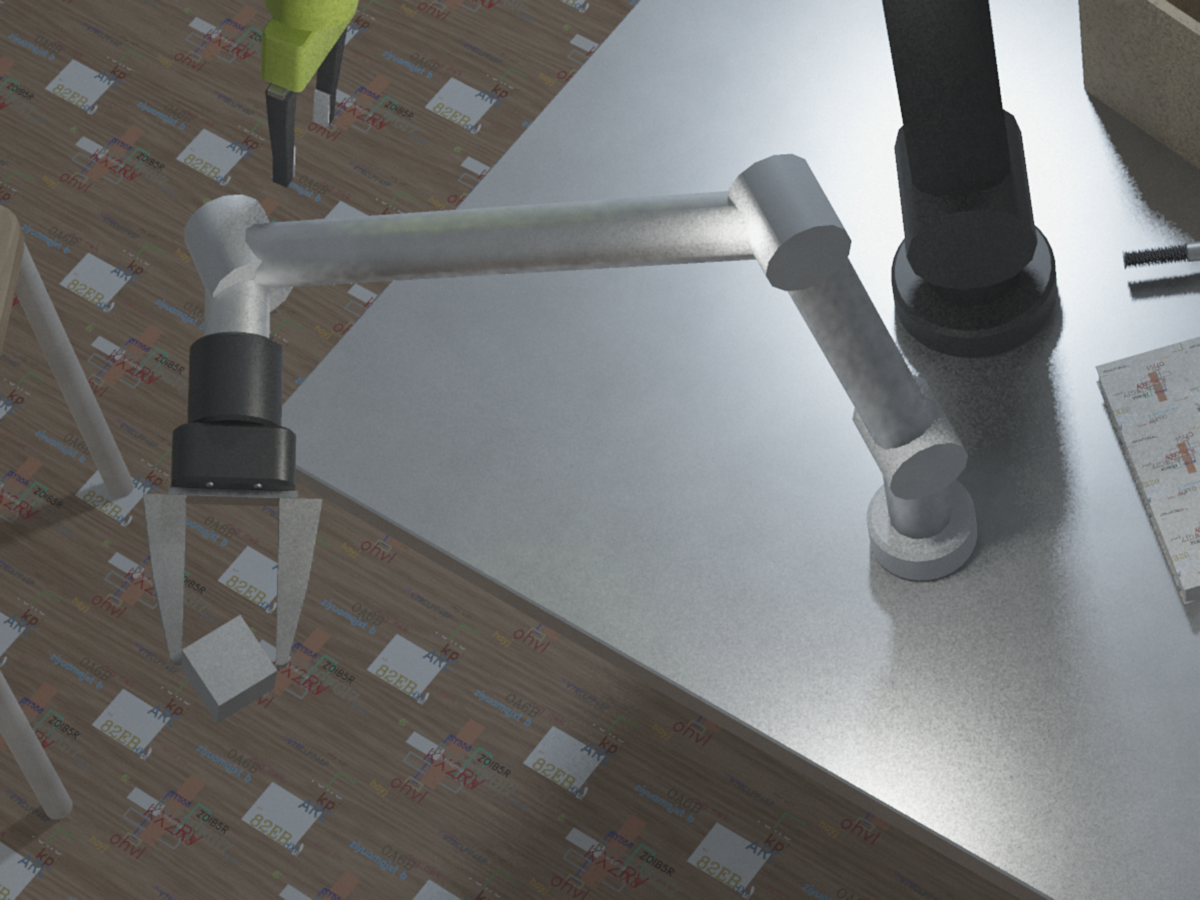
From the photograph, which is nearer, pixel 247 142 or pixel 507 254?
pixel 507 254

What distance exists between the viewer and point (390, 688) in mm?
3749

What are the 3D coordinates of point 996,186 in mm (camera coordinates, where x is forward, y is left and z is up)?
(2816, -298, 198)

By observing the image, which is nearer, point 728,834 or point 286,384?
point 728,834

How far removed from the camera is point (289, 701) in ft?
12.328

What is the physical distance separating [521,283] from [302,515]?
1.462 ft

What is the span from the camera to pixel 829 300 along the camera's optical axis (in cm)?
253.4

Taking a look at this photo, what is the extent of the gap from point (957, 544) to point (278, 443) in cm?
52.3

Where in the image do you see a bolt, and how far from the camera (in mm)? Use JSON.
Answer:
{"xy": [1162, 255], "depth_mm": 2941}

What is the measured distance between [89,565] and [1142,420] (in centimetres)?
140.2

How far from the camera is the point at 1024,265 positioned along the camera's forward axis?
2858 mm

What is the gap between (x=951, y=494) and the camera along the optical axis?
9.290 feet

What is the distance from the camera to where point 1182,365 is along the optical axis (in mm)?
2882

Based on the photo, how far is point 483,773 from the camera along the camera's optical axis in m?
3.678

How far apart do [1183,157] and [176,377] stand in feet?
4.465

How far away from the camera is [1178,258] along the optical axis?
9.639ft

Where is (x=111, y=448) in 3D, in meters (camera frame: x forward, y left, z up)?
(3.862, 0.504, 0.002)

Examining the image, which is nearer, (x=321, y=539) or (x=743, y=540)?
(x=743, y=540)
